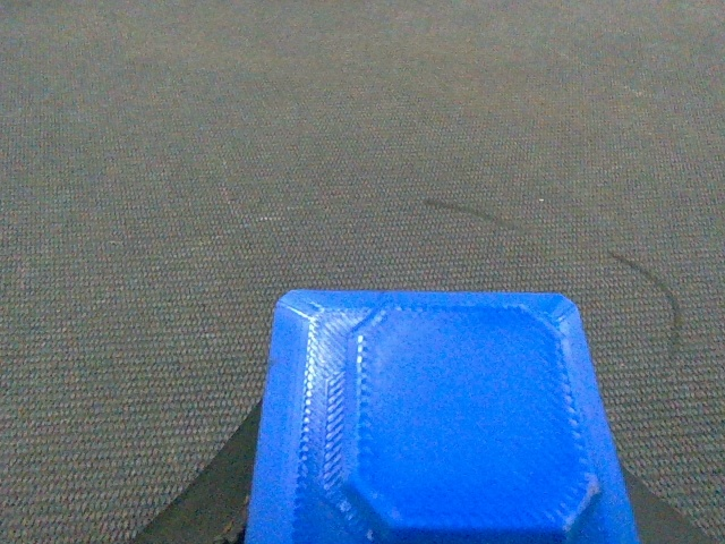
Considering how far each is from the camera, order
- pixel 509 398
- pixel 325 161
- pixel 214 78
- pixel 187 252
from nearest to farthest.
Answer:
pixel 509 398
pixel 187 252
pixel 325 161
pixel 214 78

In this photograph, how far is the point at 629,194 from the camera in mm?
186

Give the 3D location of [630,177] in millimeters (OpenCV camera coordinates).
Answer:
(110, -45, 193)

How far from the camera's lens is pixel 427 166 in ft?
0.635

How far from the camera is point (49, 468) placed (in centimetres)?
12.0

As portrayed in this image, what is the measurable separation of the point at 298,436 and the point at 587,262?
0.454 feet

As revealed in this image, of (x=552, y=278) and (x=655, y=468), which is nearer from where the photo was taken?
(x=655, y=468)

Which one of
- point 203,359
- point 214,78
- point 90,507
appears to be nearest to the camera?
point 90,507

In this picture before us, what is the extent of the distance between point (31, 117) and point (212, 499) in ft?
0.736

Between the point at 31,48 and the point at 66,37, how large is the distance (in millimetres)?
18

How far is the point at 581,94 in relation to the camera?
0.755ft

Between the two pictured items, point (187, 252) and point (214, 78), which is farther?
point (214, 78)

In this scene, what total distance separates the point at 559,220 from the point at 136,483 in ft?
0.538

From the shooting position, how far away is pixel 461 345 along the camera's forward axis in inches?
2.62

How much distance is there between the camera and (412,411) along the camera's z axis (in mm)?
61

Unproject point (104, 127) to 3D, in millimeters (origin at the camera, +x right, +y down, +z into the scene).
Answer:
(-120, -70, 204)

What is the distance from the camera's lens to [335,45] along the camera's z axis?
25.4 centimetres

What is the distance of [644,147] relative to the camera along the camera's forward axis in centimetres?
20.5

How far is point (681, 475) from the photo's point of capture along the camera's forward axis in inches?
4.82

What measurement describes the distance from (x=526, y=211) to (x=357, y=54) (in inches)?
5.41

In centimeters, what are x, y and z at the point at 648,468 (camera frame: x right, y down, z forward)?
(7.5, 5.0, 12.3)

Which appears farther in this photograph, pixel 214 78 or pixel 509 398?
pixel 214 78
